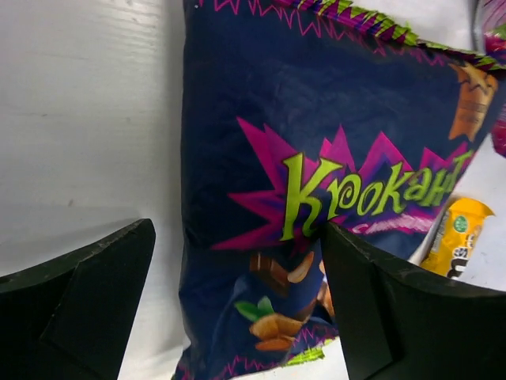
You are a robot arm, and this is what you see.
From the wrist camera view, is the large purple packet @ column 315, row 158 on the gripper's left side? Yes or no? No.
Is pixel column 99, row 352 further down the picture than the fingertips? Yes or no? Yes.
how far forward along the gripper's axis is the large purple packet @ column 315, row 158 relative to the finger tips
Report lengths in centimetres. 0.6 centimetres.
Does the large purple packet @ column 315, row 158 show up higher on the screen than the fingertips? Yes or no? Yes.
